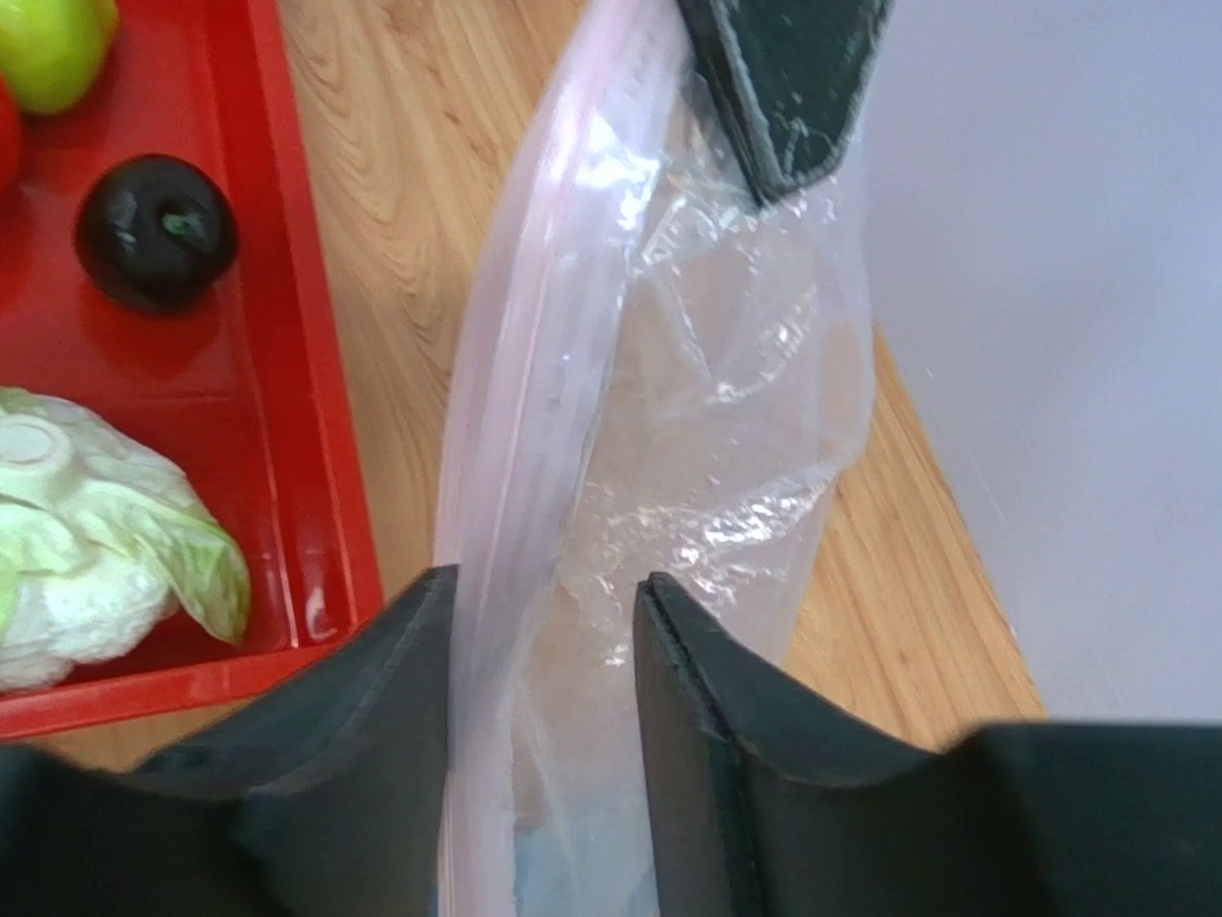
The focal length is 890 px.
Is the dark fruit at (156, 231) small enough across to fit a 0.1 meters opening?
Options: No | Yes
Yes
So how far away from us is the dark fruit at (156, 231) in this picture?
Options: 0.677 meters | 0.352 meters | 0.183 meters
0.352 meters
